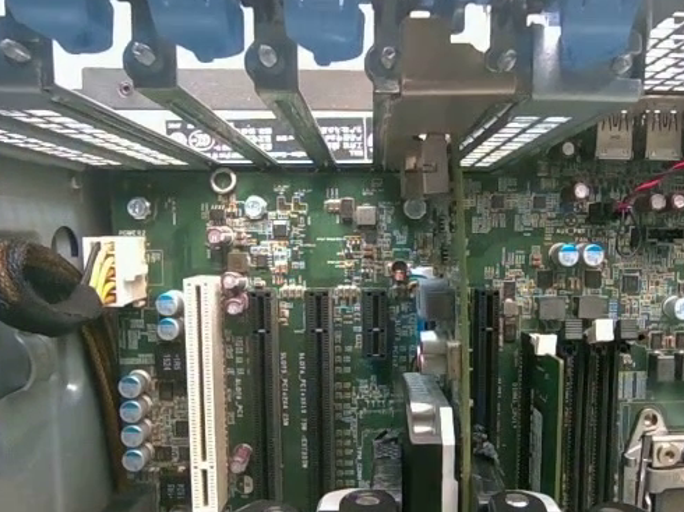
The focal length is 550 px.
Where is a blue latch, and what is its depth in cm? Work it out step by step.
Location: (316, 2)
Opposite edges: (285, 5), (359, 5)
Apparent size = 359 − 285 = 74 px
Physical size ≈ 1.1 cm
Depth = focal length × physical size / apparent size = 550 × 1.1 / 74 = 8.2 cm
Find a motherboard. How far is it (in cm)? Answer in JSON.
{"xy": [321, 267], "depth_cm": 20.4}
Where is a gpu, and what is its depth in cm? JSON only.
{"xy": [432, 462], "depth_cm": 12.2}
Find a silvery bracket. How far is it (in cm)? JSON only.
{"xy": [443, 99], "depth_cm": 9.9}
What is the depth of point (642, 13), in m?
0.09
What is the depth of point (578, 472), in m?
0.21
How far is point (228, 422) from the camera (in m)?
0.20
